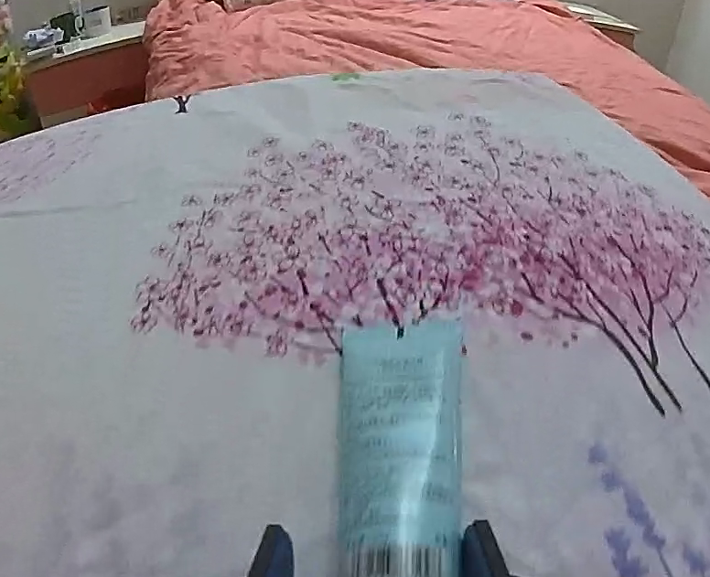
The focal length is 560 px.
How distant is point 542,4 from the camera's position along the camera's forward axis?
1.851 metres

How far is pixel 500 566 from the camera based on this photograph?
0.299 feet

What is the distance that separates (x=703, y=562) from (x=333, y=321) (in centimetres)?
13.6

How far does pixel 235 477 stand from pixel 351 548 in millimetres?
42

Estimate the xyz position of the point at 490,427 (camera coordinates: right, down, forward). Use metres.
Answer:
(0.039, 0.039, 0.153)

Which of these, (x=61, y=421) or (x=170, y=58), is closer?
(x=61, y=421)

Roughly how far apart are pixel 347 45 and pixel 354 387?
4.419ft

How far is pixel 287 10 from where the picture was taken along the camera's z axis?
1.589 metres

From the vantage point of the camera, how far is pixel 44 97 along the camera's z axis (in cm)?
161.1

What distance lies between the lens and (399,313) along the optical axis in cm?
18.9

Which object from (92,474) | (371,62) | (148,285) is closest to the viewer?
(92,474)

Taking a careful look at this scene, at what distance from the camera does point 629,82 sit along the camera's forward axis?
128.1 cm

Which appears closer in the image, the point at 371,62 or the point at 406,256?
the point at 406,256

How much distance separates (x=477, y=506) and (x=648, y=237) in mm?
167

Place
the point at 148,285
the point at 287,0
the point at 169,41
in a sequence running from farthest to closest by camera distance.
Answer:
1. the point at 287,0
2. the point at 169,41
3. the point at 148,285

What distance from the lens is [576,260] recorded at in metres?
0.218

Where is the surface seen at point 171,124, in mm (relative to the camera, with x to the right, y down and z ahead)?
(-108, -101, 314)

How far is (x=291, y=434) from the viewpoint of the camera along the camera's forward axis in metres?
0.150

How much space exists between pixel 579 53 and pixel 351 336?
1.601 meters

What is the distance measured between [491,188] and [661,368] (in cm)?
11.9

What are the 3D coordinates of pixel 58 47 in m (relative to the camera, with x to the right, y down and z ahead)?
(-0.972, -0.856, 1.573)

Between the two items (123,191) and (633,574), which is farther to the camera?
(123,191)

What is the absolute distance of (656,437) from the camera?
0.494 feet
